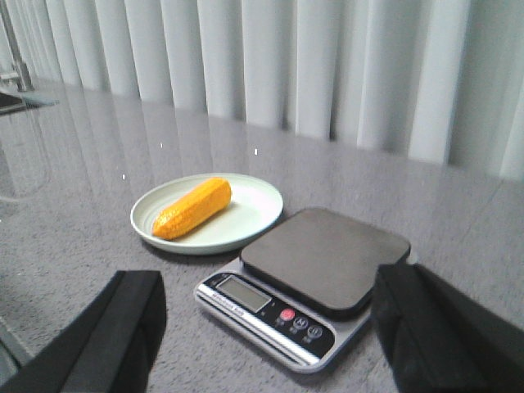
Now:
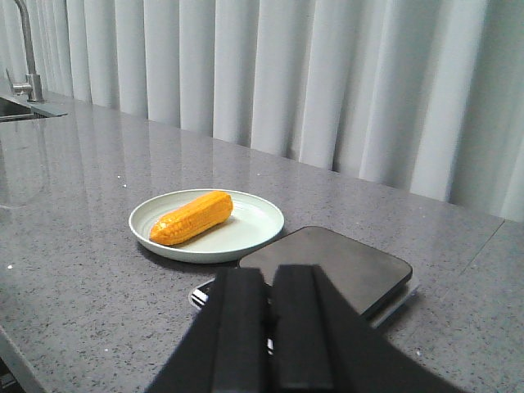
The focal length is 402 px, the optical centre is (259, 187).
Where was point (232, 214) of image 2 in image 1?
[232, 200]
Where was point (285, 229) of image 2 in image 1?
[285, 210]
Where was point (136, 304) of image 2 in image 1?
hidden
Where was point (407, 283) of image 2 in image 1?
[406, 260]
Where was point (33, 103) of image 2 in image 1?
[24, 93]
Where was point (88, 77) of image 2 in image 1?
[75, 60]
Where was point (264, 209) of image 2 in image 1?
[262, 191]
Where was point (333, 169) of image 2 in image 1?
[331, 137]
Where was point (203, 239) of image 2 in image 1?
[205, 228]
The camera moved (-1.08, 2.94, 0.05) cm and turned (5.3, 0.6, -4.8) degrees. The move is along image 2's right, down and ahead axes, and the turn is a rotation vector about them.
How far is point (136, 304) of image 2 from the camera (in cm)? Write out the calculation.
In image 1: hidden, so can't triangulate
Estimated depth ≈ 39.5 cm
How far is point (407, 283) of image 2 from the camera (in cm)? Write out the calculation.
In image 1: (406, 260)
Lens distortion: small
Corrected for the turn = (406, 260) rotated by (-5.3, -0.6, 4.8) degrees = (396, 311)
Disparity in y = 311 - 283 = 28 px
Pixels from centre = 311 - 187 = 124 px
Depth = (focal length · move down - pixels from centre · move ahead) / disparity = (402 · 2.94 - 124 · 0.05) / 28 = (1181.88 - 6.2) / 28 = 1175.68 / 28 = 42.0 cm
